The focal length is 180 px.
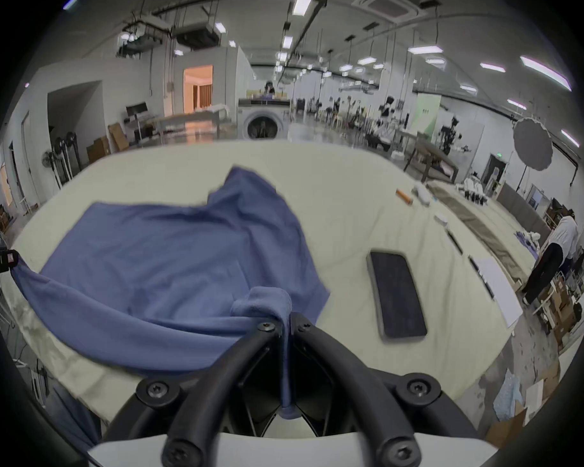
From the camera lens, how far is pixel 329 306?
0.230 metres

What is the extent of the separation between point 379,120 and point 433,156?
2940mm

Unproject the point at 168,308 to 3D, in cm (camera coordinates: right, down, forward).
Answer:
(-16.6, 10.0, 19.4)

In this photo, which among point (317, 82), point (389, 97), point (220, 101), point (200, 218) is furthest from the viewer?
point (317, 82)

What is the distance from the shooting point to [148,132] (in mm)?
3963

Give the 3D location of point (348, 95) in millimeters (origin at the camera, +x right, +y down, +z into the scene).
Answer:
(2494, -6058, 6242)

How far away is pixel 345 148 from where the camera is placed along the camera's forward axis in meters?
1.017

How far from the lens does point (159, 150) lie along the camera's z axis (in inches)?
31.05

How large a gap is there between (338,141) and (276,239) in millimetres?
4721

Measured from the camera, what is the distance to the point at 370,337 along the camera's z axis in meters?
0.196

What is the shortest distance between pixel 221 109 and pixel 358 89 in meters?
7.592

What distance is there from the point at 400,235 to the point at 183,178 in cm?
62.1

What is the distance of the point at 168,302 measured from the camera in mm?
199

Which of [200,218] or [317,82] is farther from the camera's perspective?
[317,82]

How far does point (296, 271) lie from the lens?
0.255 meters

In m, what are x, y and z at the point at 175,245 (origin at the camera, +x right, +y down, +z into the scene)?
(-0.208, 0.020, 0.282)

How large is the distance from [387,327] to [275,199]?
1.019ft

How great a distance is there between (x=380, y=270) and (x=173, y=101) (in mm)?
7864

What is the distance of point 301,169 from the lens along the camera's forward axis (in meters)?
0.598

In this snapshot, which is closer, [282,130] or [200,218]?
[200,218]

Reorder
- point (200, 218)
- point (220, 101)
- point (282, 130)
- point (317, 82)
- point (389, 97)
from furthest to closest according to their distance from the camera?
point (317, 82) > point (220, 101) > point (389, 97) > point (282, 130) > point (200, 218)

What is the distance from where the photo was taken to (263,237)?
30.5 centimetres

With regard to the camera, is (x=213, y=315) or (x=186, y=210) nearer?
(x=213, y=315)
